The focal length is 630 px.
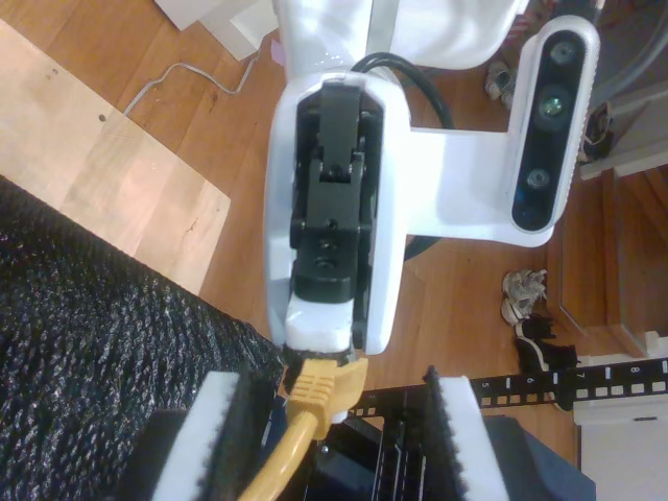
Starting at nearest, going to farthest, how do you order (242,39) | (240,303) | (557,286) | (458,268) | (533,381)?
(533,381) < (240,303) < (242,39) < (458,268) < (557,286)

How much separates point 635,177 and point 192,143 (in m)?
3.91

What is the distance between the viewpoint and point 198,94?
6.952ft

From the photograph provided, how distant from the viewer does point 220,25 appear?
87.44 inches

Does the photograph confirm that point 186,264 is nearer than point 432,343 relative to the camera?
Yes

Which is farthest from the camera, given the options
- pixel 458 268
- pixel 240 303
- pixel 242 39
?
pixel 458 268

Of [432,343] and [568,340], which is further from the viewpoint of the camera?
[568,340]

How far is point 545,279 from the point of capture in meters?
4.43

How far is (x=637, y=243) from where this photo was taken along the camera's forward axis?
471.9cm

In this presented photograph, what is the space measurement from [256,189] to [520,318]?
2433mm

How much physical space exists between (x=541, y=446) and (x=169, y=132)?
165.5 centimetres

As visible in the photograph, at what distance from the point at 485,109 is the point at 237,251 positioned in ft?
8.21

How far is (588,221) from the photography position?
462.6cm

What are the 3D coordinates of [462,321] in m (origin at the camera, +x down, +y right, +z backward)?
(0.400, 0.659, -3.455)

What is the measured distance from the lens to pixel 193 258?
0.76 meters

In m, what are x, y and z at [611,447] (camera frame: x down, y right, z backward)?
(1.181, 1.599, -3.801)

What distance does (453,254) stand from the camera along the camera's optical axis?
351.4 centimetres

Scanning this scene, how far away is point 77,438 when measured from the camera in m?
0.49

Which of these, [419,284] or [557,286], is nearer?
[419,284]

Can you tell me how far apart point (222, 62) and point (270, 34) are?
0.33 meters

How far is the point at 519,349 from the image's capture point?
4063mm

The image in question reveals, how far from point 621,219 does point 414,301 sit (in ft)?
7.54

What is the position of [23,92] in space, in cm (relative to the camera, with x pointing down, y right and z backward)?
(-15.3, -31.1, -62.8)
